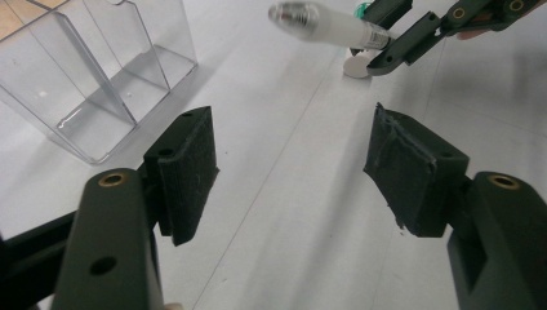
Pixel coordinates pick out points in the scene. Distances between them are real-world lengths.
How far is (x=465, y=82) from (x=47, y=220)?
1.164ft

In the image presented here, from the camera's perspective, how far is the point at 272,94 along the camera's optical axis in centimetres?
24.5

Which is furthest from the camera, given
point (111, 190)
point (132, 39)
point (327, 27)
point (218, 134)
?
point (218, 134)

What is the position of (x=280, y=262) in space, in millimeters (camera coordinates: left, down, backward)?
(-4, 67, -175)

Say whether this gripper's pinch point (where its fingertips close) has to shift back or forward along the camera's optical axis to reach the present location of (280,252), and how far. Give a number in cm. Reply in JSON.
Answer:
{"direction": "forward", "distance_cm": 7.0}

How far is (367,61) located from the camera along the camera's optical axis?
237 millimetres

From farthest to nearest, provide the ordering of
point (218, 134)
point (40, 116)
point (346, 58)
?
point (346, 58), point (218, 134), point (40, 116)

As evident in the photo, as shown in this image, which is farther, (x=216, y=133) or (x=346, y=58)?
(x=346, y=58)

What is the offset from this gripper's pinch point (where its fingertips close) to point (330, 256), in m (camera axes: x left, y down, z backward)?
(-0.032, 0.069, -0.069)

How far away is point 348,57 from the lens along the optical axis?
241mm

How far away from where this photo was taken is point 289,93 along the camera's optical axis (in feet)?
0.806

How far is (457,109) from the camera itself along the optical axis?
24.1 centimetres

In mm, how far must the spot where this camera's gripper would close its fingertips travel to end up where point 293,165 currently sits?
103

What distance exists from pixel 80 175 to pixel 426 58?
1.043 feet

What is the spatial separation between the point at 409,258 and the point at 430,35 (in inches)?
5.23

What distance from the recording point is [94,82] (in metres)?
0.172

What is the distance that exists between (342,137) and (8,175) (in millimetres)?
250

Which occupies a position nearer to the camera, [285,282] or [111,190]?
[111,190]

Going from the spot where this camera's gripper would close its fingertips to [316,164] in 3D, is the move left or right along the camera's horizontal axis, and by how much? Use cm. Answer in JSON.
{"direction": "right", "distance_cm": 2.8}

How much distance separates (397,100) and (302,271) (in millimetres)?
168

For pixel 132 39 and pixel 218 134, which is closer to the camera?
pixel 132 39

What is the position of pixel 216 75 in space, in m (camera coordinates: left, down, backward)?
(0.052, -0.073, -0.256)

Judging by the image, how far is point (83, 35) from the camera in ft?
0.503

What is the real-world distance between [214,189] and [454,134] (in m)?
0.196

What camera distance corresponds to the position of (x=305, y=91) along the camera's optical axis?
0.248 metres

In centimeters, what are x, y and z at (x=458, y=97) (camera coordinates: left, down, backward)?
(-16.5, -5.1, -24.8)

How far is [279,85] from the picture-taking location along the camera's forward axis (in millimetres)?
250
